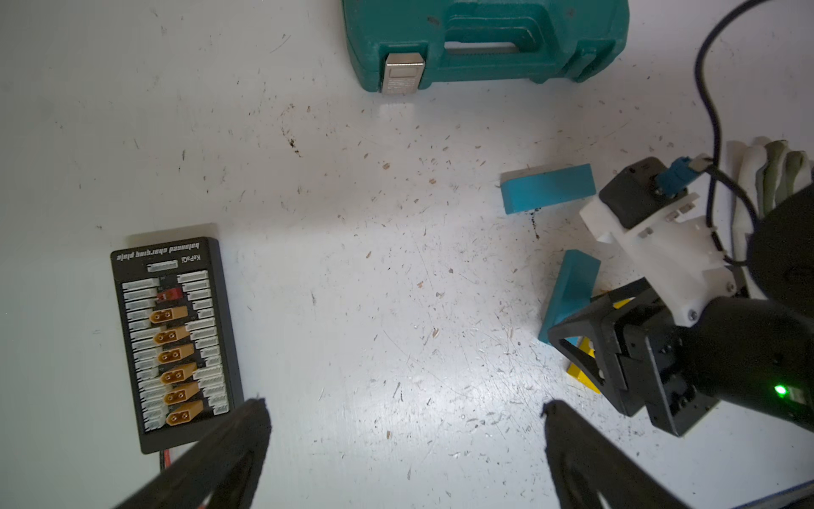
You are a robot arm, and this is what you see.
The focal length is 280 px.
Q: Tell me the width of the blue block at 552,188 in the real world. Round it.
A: 3 cm.
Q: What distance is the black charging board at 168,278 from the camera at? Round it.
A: 22 cm.
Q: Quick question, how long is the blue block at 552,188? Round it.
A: 9 cm.
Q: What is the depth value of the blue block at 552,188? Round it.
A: 27 cm.
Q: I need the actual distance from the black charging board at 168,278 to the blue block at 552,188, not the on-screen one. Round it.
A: 34 cm.
